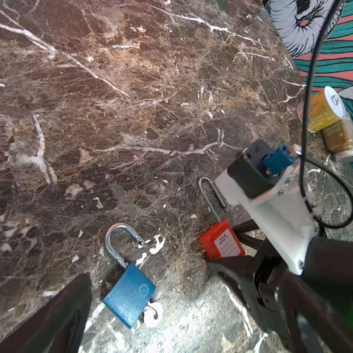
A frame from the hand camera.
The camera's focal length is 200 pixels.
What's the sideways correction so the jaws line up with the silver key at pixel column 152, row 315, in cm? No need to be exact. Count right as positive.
-3
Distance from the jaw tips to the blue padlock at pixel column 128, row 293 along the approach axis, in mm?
52
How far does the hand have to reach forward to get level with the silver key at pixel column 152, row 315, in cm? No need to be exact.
5
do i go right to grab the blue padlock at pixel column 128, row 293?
no
